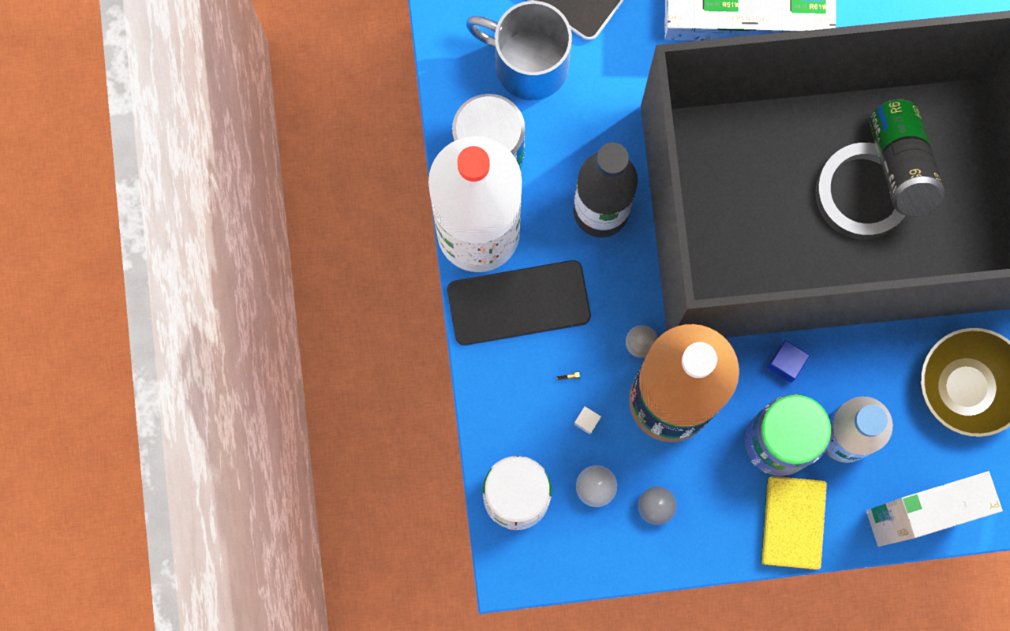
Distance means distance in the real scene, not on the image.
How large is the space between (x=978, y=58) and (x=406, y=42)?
4.097ft

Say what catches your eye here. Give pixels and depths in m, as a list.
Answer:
- bottle (605, 192): 1.911 m
- block (587, 420): 2.023 m

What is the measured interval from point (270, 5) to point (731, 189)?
1.23m

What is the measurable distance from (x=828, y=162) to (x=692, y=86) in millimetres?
173

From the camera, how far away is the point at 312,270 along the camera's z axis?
3017 millimetres

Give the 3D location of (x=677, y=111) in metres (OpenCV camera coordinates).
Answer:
(0.185, -0.219, 2.094)

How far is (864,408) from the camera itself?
1.90m

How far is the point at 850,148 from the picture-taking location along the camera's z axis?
6.768ft

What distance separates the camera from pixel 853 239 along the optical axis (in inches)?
81.55

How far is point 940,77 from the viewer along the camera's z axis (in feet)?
6.82

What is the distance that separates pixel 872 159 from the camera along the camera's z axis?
208.2cm

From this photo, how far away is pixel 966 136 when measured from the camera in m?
2.09

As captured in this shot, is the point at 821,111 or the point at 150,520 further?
the point at 821,111

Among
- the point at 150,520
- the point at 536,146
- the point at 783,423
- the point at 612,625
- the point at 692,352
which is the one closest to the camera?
the point at 150,520

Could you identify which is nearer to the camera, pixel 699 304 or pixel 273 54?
pixel 699 304

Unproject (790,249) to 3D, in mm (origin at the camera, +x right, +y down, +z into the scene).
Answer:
(303, -70, 2070)

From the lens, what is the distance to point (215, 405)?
1973mm

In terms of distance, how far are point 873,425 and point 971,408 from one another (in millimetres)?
196
